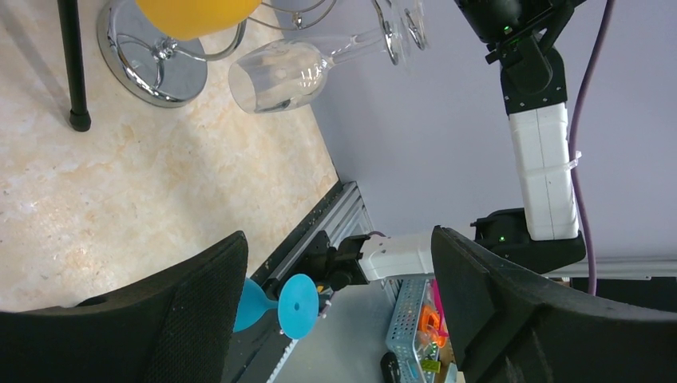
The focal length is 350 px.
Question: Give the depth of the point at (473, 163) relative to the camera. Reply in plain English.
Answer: The estimated depth of the point at (473, 163) from the camera is 0.795m.

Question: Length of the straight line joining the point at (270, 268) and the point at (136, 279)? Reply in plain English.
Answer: The point at (270, 268) and the point at (136, 279) are 0.240m apart.

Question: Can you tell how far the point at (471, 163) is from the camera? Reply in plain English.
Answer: The point at (471, 163) has a depth from the camera of 0.797m.

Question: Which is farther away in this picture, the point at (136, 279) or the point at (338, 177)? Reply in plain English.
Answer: Checking the point at (136, 279) against the point at (338, 177), the farther from the camera turns out to be the point at (338, 177).

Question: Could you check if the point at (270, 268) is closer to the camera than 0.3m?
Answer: No

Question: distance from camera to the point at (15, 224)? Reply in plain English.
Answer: The point at (15, 224) is at a depth of 0.324m.

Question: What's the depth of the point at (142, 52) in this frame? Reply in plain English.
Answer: Looking through the camera, the point at (142, 52) is about 0.442m away.

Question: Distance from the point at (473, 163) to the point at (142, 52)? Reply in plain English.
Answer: Measured in 3D, the distance from the point at (142, 52) to the point at (473, 163) is 0.672m.

